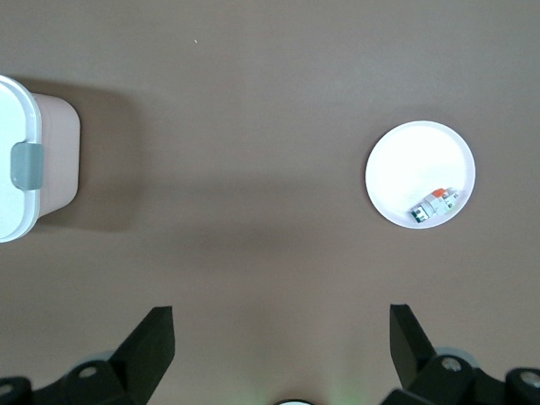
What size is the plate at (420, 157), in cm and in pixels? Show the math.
Physical span ~ 18.5 cm
Edges: (365, 174), (474, 174)
Span in pixels = 474 - 365 = 109 px
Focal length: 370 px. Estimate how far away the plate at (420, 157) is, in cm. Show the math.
Distance = focal length * physical span / span in pixels = 370 * 18.5 / 109 = 62.8 cm
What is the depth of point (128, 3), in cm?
61.4
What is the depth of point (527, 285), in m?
0.66
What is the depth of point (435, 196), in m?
0.62
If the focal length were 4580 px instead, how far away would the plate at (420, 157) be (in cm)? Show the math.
Distance = focal length * physical span / span in pixels = 4580 * 18.5 / 109 = 777.3 cm
